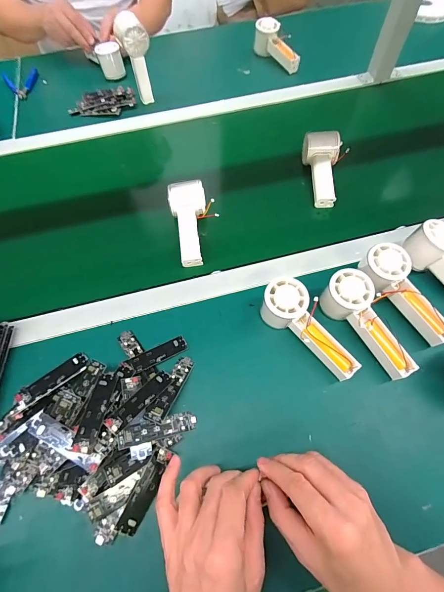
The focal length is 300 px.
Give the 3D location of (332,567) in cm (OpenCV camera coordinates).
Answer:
(8.6, 21.1, 23.6)

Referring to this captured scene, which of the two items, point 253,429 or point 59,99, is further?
point 59,99

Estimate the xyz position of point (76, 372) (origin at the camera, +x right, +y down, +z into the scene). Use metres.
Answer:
(-0.193, 0.102, 0.402)

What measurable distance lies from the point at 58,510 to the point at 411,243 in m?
0.581

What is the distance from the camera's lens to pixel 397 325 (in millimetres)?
439

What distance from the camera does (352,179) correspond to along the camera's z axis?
888 millimetres

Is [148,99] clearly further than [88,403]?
Yes

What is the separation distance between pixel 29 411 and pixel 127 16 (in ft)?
2.455

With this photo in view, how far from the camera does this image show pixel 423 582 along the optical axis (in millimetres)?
248

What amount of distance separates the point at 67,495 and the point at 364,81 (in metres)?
0.986

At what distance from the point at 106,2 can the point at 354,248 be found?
1054 mm

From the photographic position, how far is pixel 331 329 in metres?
0.433

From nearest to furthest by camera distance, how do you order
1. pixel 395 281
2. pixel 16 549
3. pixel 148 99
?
pixel 16 549 < pixel 395 281 < pixel 148 99

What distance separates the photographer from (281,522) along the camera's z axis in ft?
0.896

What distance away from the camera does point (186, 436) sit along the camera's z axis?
371 mm

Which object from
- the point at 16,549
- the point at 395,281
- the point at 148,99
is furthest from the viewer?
the point at 148,99

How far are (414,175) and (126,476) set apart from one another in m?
0.946

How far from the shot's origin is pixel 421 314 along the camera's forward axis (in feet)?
1.335

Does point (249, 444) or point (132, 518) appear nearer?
point (132, 518)

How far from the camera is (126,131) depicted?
704 millimetres

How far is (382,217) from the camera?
88.6 cm

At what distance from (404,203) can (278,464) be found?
2.732ft

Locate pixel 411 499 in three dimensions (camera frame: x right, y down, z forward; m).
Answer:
(0.210, 0.226, 0.336)
